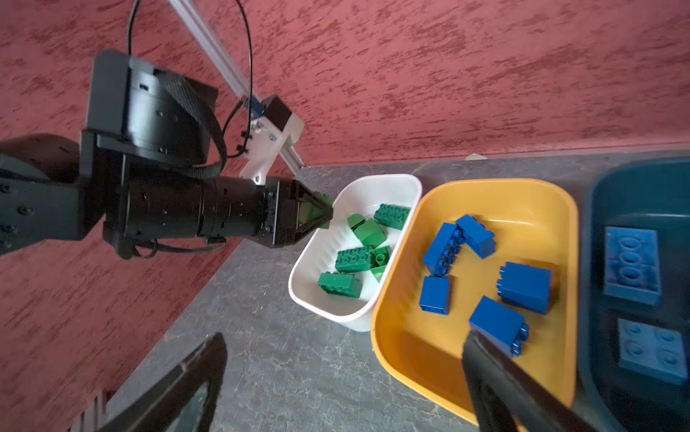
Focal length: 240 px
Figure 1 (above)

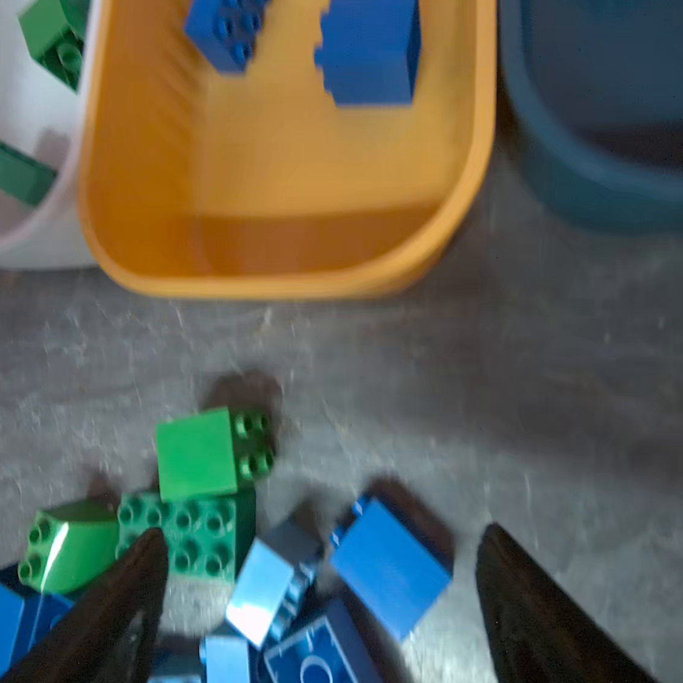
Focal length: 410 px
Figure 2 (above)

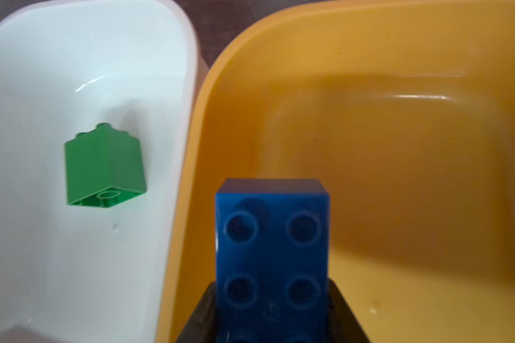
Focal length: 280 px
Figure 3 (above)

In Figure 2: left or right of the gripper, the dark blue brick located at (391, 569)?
right
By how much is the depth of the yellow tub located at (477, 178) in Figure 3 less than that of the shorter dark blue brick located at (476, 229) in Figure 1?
16.6 centimeters
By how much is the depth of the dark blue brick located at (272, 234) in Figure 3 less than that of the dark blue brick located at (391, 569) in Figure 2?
8.6 centimeters
